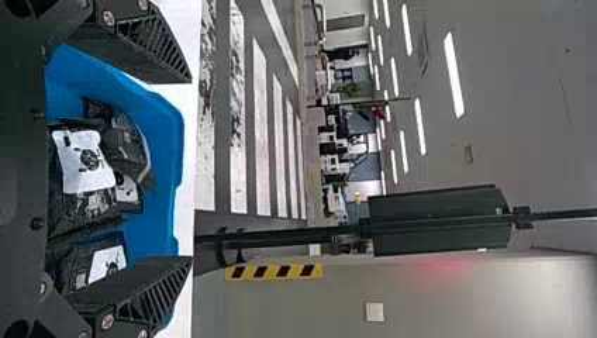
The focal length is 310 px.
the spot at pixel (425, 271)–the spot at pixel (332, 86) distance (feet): 21.1
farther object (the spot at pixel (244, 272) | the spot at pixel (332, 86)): spot at pixel (332, 86)
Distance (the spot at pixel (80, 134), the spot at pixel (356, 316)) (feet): 7.6
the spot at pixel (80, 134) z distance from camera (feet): 1.0
